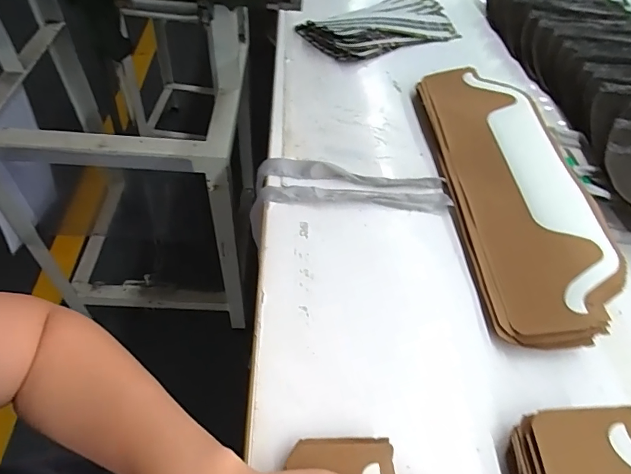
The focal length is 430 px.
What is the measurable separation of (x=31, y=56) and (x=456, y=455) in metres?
0.931

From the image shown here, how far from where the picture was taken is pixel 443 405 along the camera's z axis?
1.200 ft

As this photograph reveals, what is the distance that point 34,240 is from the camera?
32.71 inches

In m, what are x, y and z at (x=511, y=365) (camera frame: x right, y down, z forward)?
(0.181, 0.118, 0.391)

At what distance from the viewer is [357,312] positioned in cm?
41.0

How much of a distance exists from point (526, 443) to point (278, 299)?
23.5cm

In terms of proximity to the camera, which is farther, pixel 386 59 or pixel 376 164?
pixel 386 59

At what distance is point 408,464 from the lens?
332 mm

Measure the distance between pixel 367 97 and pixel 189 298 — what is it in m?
0.659

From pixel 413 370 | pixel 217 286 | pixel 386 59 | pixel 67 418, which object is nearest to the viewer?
pixel 67 418

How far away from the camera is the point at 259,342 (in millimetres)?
377

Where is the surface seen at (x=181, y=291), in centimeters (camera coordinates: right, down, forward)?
(-32.7, 13.2, 103.7)

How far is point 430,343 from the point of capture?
0.401m

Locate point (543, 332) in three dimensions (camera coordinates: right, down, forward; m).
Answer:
(0.208, 0.087, 0.387)

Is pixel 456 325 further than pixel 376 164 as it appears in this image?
No

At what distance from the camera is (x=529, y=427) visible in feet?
1.093

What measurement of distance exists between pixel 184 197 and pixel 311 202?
0.687 m

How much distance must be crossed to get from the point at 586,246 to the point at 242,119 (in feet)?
2.871

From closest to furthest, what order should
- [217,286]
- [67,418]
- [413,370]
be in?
[67,418] → [413,370] → [217,286]

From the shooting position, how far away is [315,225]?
18.27 inches

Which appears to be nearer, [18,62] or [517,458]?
[517,458]

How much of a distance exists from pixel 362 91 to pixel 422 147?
14.5cm

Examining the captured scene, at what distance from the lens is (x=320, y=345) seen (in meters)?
0.386
